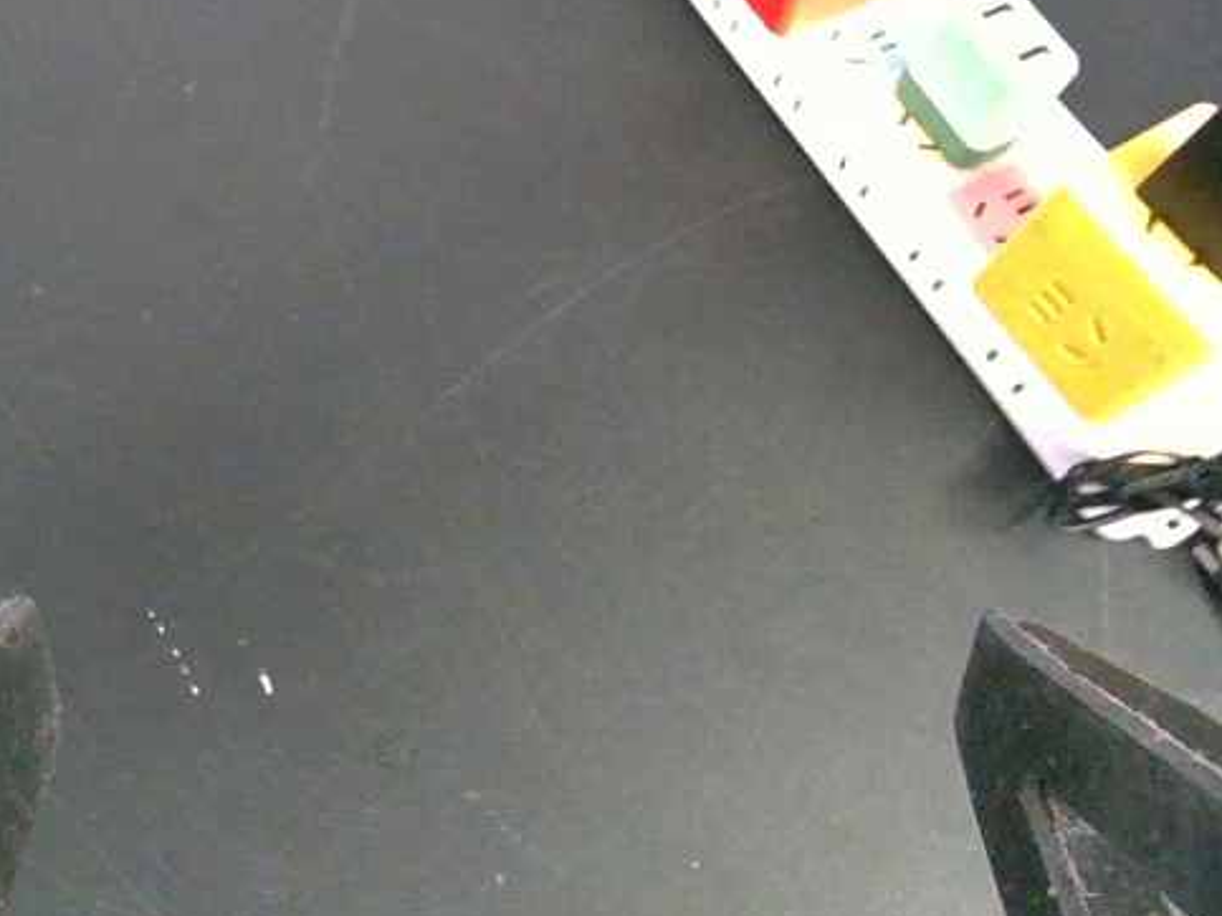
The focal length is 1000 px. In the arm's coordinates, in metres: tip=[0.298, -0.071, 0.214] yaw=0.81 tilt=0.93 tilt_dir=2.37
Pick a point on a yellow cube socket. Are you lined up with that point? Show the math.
Yellow cube socket: pixel (1071, 297)
Going straight down, the gripper lands at: (505, 787)
Gap right in the picture ~ 0.162 m
Gap up in the picture ~ 0.126 m
Picture right, in the arm's axes = (cos(yaw), sin(yaw)) = (cos(0.81), sin(0.81)) = (0.689, 0.724)
Picture up, in the arm's axes = (-sin(yaw), cos(yaw)) = (-0.724, 0.689)
Move = gap right * picture right + gap up * picture up = 0.162 * (0.689, 0.724) + 0.126 * (-0.724, 0.689) = (0.020, 0.204) m
New position = tip + move = (0.298, -0.071) + (0.020, 0.204) = (0.318, 0.133) m
Distance to move = sqrt(0.020**2 + 0.204**2) = 0.205 m
Lined up (within 0.02 m)? 0.205 >= 0.02, so no
